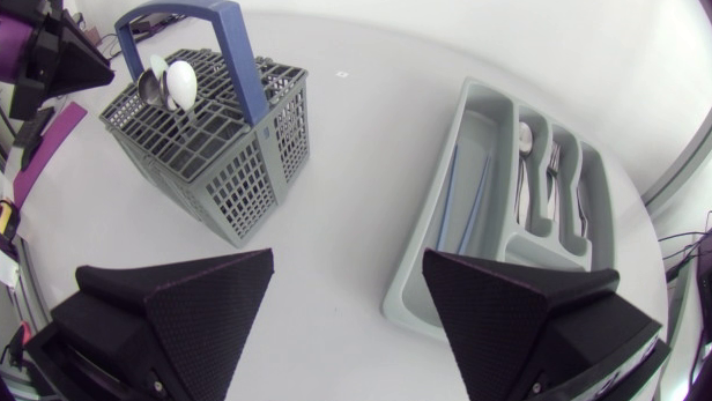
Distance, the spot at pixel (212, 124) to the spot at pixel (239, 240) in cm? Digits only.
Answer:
11.4
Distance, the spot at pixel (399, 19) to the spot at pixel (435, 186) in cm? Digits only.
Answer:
52.4
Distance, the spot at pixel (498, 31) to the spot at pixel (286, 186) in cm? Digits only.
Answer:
58.6
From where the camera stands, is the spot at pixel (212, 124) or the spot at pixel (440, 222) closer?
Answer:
spot at pixel (212, 124)
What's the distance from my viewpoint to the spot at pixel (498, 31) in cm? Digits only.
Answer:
45.3
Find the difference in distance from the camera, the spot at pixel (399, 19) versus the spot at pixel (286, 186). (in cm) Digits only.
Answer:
26.9
